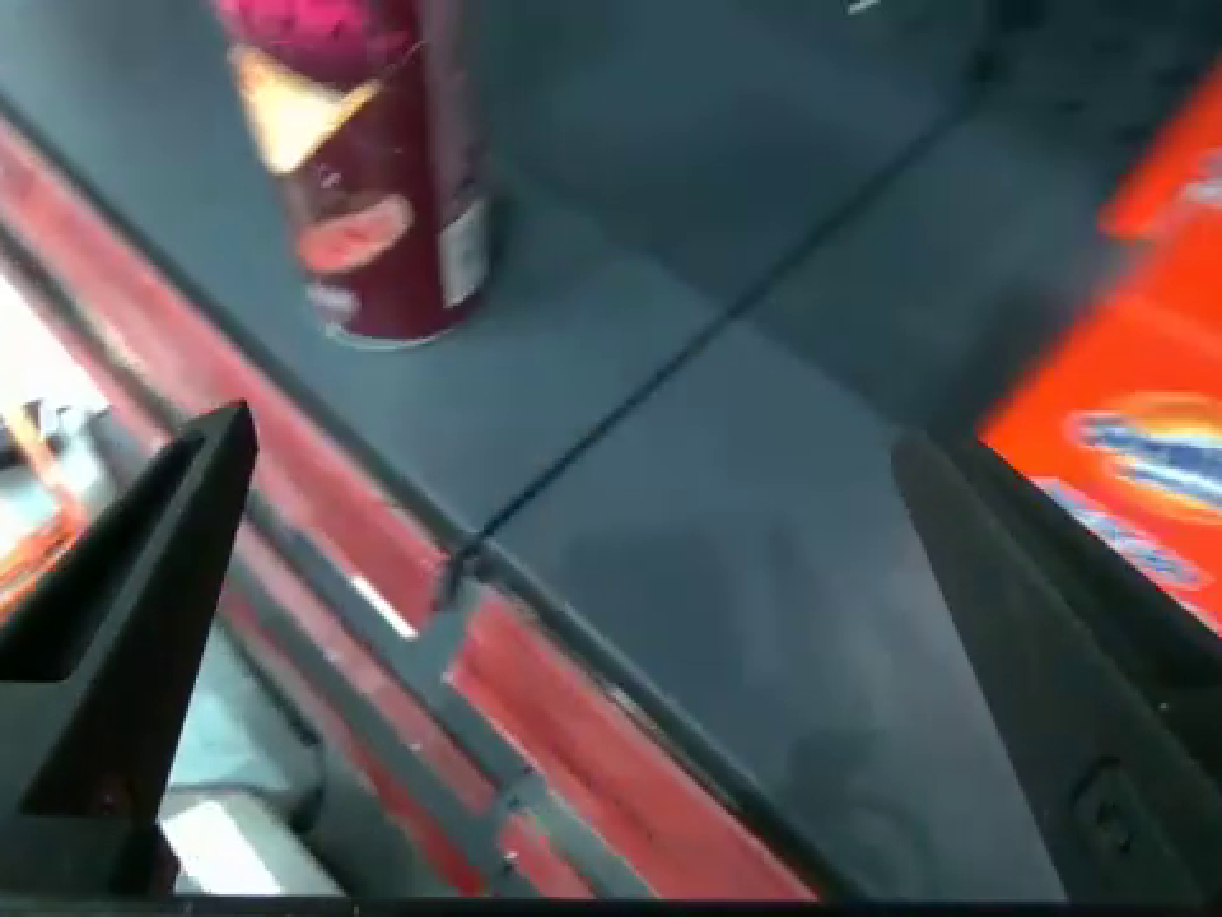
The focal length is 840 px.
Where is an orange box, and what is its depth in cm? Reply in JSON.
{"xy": [1213, 434], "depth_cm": 17.3}
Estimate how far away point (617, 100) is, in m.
0.36
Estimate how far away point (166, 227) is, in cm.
32.1
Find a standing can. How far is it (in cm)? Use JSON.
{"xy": [360, 166], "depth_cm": 22.7}
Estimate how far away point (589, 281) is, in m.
0.31
